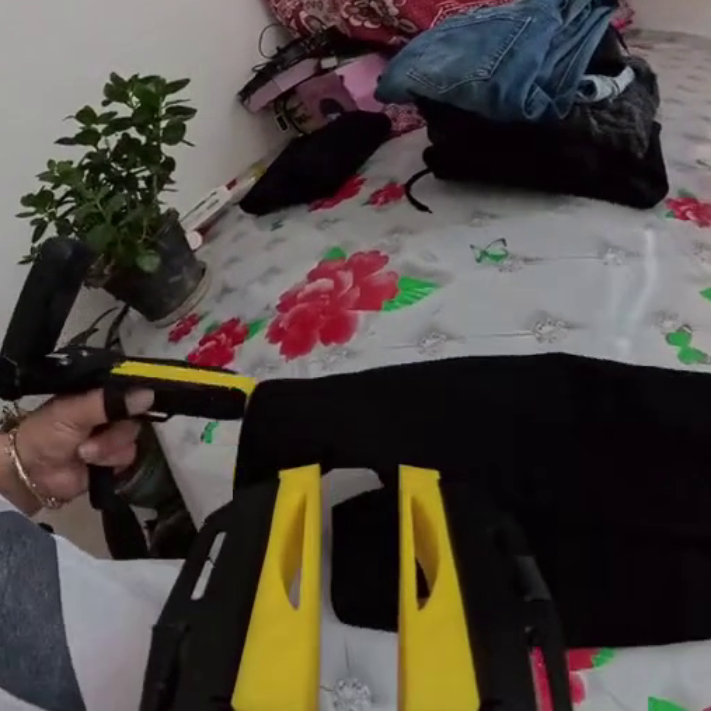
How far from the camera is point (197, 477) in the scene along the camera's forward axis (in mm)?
449

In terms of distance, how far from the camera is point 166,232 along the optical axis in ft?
2.299

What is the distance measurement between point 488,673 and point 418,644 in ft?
0.047

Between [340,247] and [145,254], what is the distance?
328 millimetres

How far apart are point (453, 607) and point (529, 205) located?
582 mm

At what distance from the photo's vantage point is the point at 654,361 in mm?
304

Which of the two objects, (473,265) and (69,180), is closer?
(473,265)

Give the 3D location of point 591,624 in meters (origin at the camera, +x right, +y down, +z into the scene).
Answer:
(0.160, 0.161, 0.186)

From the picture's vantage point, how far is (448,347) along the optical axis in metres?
0.415

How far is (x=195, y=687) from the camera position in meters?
0.046

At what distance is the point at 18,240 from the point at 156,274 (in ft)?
1.883

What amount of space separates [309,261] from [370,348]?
281mm

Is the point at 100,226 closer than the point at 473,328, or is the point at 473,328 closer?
the point at 473,328

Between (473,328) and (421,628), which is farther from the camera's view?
(473,328)

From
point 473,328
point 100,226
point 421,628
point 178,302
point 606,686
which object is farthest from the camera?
point 178,302

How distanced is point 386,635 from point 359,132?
0.983m

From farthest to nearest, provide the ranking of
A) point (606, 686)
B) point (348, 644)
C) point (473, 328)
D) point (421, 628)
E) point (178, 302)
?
1. point (178, 302)
2. point (473, 328)
3. point (348, 644)
4. point (606, 686)
5. point (421, 628)

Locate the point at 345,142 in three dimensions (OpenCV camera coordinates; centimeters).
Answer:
(-1.7, -49.5, 87.2)

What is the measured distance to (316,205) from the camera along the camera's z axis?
0.836 metres

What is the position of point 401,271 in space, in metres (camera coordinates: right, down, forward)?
(0.062, -0.116, 0.541)

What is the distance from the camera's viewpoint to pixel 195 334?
0.715 m

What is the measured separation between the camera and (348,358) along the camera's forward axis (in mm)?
471

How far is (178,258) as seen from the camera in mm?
759
